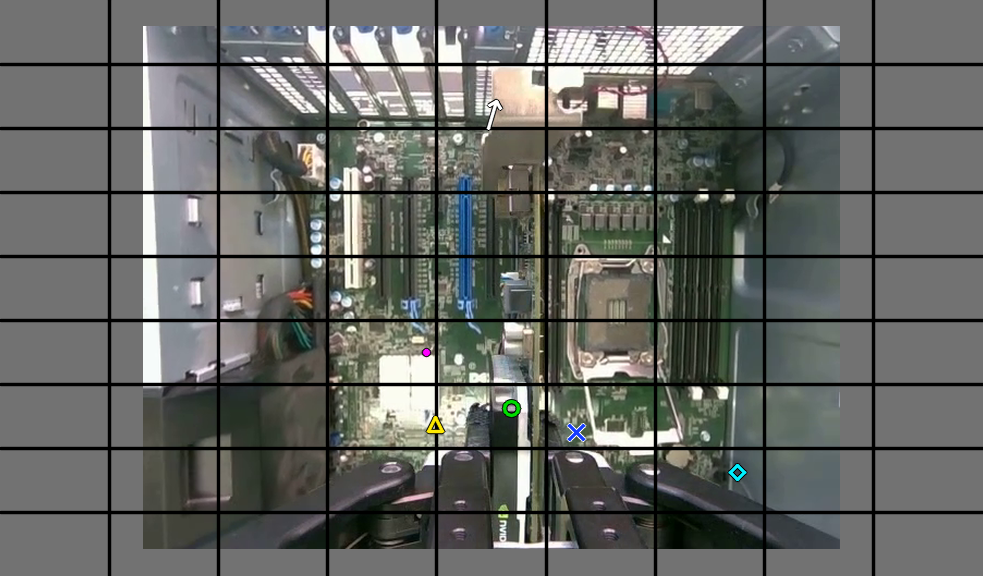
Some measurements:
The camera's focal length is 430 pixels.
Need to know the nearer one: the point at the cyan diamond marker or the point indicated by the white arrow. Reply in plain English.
The point indicated by the white arrow sits closer.
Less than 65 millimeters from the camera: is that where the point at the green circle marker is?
No
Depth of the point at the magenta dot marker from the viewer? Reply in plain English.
Maybe 325 millimeters.
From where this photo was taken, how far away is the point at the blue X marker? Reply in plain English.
Its depth is about 333 millimeters.
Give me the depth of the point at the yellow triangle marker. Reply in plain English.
Its depth is about 329 millimeters.
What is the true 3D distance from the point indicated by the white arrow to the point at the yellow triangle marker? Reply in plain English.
It comes to 267 millimeters.
